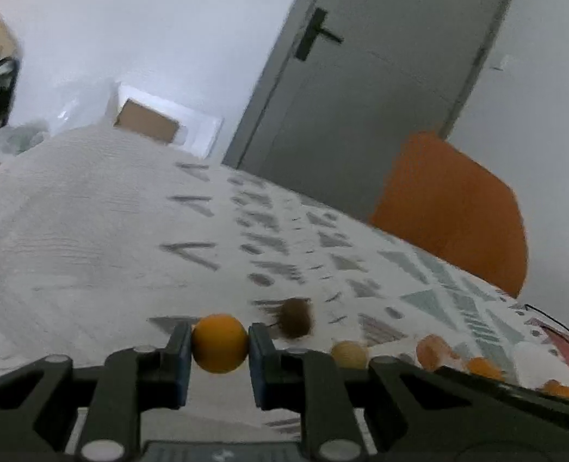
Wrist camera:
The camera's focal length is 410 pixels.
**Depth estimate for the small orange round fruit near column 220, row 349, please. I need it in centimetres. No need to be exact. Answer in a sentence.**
Along the camera's viewing axis, the small orange round fruit near column 220, row 349 is 13 centimetres out.

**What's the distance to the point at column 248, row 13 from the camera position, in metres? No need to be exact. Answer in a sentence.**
The point at column 248, row 13 is at a depth of 1.46 metres.

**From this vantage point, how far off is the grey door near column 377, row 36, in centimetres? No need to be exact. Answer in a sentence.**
The depth of the grey door near column 377, row 36 is 156 centimetres.

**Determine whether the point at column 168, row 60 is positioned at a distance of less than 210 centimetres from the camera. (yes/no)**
yes

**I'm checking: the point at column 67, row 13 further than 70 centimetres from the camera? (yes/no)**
yes

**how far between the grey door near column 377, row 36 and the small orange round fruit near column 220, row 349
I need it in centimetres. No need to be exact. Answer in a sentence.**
In the real scene, the grey door near column 377, row 36 and the small orange round fruit near column 220, row 349 are separated by 173 centimetres, point to point.

